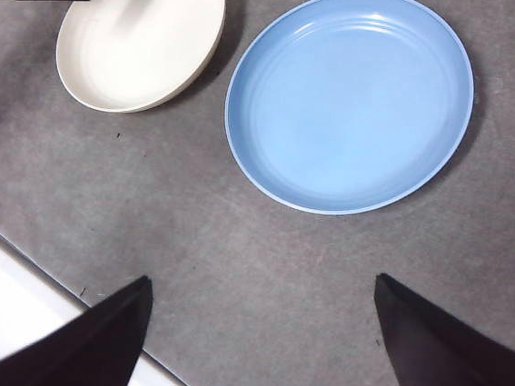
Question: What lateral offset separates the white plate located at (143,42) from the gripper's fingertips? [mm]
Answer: Best guess: 128 millimetres to the left.

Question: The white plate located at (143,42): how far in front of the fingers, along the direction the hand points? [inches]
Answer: 14 inches forward.

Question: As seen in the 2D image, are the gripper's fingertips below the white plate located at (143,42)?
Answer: Yes.

